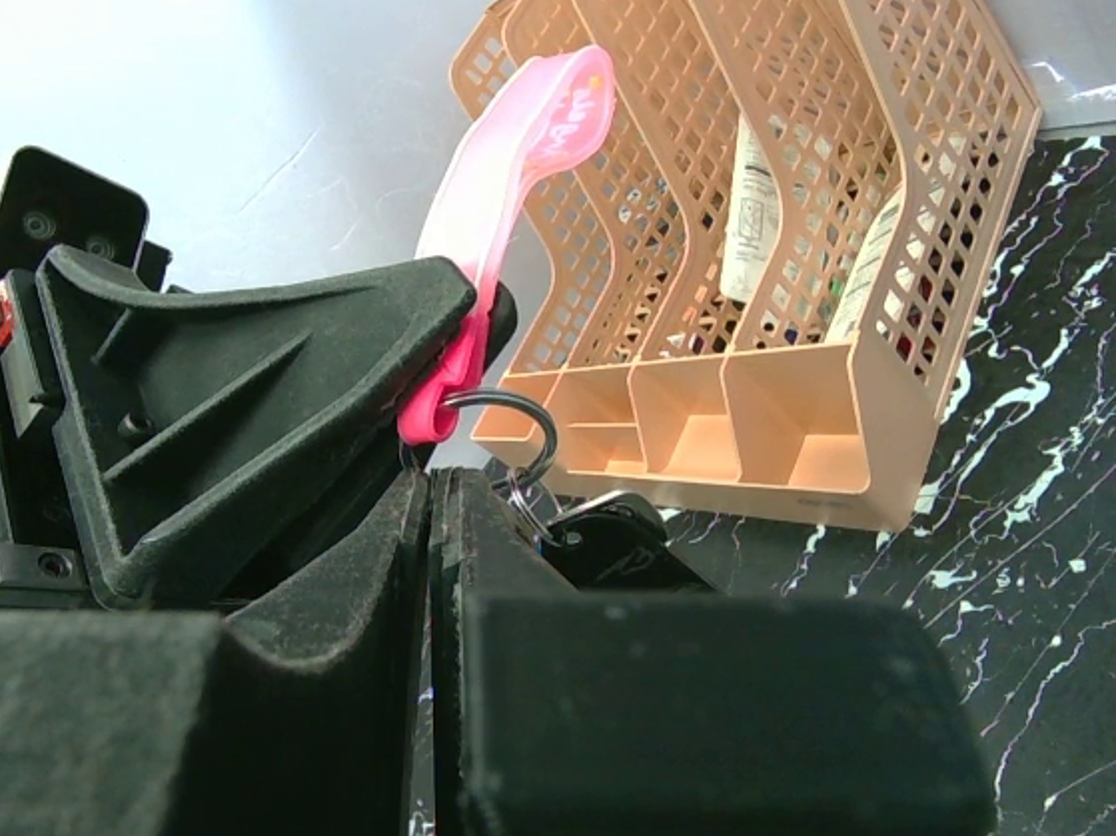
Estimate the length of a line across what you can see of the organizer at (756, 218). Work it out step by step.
Physical size ~ 35.3 cm
Opposite edges: (528, 218), (1005, 218)
Size in the image = 1005 - 528 = 477 px
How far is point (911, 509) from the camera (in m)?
0.41
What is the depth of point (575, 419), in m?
0.59
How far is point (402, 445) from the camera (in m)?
0.14
